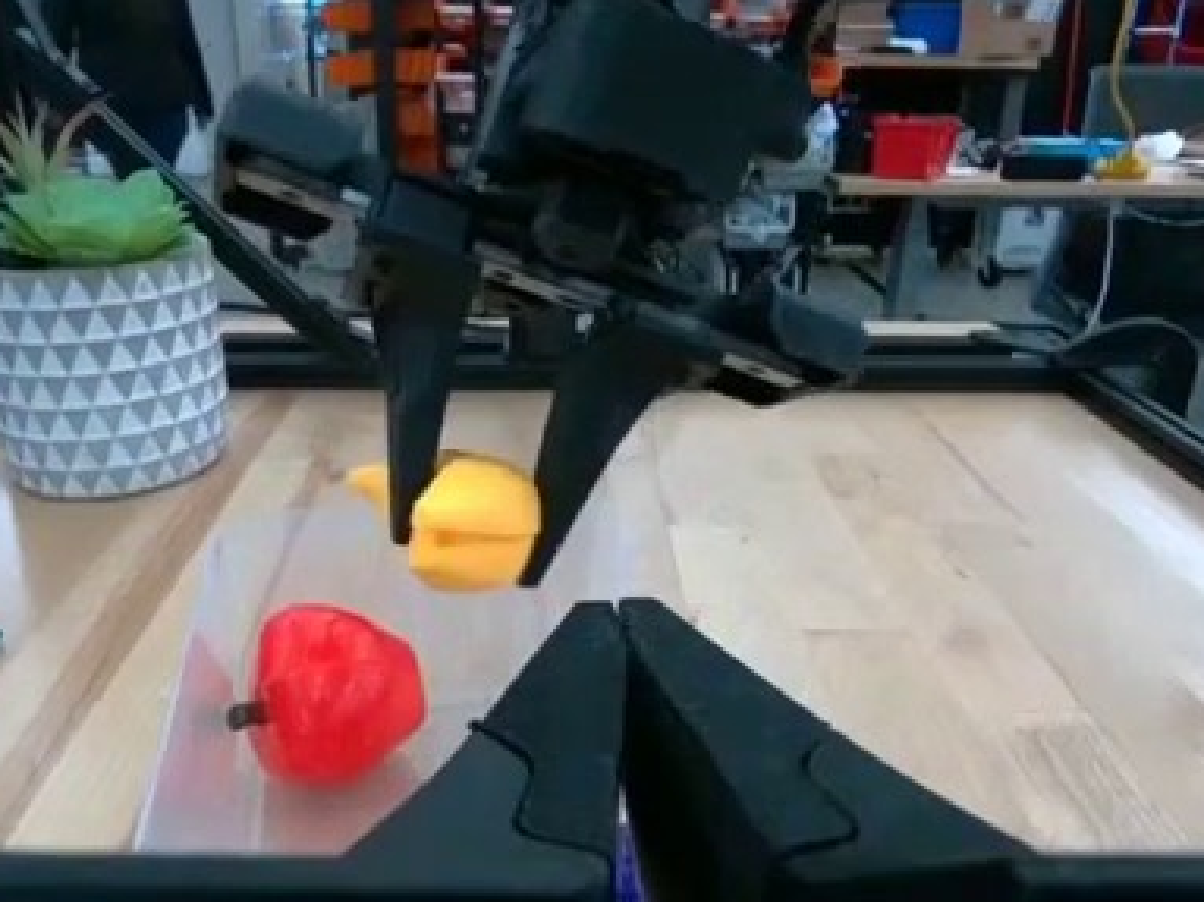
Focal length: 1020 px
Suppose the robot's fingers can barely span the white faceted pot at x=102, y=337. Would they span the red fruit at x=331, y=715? yes
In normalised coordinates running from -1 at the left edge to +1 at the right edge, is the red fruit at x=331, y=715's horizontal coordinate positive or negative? negative
